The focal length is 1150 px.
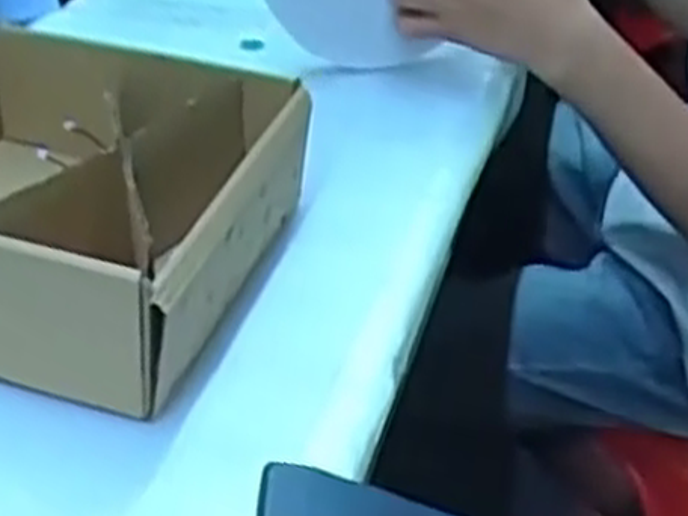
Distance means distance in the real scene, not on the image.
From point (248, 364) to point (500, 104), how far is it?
1.002ft

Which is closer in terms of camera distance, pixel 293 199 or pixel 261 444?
pixel 261 444

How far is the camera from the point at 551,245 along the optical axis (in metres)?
1.085

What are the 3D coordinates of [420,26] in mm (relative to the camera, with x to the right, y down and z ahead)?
(48, -147, 729)

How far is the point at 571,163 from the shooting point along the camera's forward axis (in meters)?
1.049

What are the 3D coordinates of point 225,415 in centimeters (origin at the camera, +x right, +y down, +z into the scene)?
(-4.9, 6.6, 47.6)

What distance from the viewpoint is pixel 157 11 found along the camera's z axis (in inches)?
31.63

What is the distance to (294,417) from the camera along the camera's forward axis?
48.2 centimetres

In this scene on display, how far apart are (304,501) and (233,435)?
16.7cm

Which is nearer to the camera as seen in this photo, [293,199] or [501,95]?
[293,199]

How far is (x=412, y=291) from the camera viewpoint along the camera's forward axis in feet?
1.835

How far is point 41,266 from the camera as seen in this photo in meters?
0.437

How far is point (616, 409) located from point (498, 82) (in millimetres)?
308

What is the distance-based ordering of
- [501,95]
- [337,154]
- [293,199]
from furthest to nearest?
[501,95] > [337,154] > [293,199]

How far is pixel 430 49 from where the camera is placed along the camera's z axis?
28.92 inches

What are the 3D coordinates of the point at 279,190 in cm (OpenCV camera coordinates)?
(-3.1, -3.3, 55.9)

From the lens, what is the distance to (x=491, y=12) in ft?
2.307

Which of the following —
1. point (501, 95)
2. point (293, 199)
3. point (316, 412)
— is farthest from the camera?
point (501, 95)

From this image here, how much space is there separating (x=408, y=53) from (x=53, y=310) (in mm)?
359

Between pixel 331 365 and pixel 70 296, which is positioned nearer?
pixel 70 296

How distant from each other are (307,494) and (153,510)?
0.491 ft

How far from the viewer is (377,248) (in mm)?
589

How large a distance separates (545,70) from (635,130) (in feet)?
0.219
